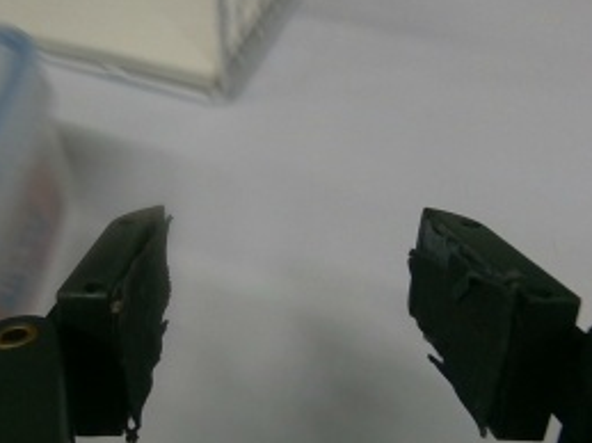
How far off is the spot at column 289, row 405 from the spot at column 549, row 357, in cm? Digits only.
9.4
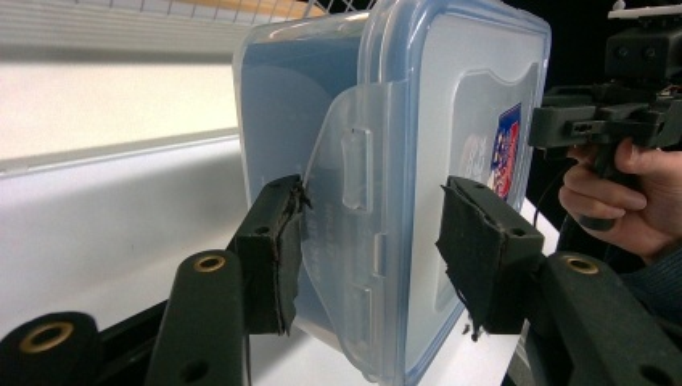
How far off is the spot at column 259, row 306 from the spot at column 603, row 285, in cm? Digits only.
6.8
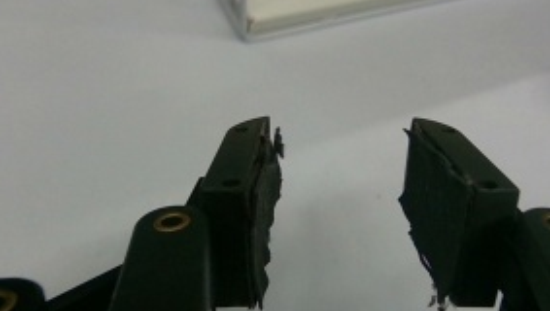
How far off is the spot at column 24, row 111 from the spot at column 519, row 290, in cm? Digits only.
22.8
